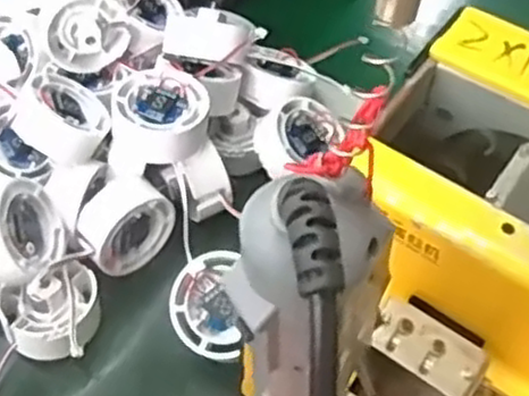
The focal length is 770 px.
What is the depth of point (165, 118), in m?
0.43
